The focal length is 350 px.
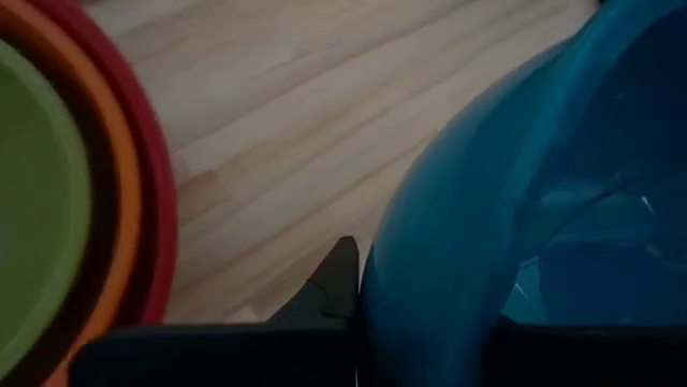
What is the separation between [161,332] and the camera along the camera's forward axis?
0.113ft

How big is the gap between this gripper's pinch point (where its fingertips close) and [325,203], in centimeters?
17.7

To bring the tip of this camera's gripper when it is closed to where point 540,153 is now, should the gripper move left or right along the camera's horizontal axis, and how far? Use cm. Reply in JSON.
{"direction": "right", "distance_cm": 2.3}

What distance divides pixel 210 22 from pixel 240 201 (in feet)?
0.475

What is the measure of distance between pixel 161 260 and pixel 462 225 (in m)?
0.128

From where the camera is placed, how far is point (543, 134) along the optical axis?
5.9 cm

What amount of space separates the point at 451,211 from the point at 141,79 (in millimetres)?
262

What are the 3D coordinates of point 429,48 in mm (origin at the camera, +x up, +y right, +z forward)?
(149, 84, 349)

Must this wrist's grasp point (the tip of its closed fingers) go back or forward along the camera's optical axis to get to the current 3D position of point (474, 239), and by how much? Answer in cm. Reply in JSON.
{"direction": "back", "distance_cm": 5.1}

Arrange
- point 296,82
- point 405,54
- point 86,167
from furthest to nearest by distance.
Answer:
1. point 405,54
2. point 296,82
3. point 86,167

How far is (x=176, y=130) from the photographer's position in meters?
0.251

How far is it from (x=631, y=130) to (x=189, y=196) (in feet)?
0.813

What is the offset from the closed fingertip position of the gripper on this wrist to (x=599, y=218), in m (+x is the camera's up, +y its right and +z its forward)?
(0.011, 0.089, 0.025)

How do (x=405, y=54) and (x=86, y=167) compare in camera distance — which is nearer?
(x=86, y=167)

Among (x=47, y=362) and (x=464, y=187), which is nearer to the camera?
(x=464, y=187)

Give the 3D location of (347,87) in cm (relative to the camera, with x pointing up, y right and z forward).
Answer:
(9.7, 0.1, 30.8)

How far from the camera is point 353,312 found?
64 millimetres

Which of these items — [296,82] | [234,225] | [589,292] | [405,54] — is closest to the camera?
[589,292]

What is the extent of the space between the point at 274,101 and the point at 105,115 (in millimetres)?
147

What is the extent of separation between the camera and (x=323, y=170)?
0.287 meters

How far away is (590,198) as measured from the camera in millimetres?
133

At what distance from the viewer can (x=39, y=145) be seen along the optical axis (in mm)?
157

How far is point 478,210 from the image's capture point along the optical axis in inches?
2.40

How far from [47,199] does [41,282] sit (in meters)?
0.036

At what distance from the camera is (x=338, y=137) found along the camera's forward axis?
0.297 m

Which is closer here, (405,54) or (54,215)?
(54,215)

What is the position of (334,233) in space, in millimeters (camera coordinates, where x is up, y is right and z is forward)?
(-30, -10, 282)
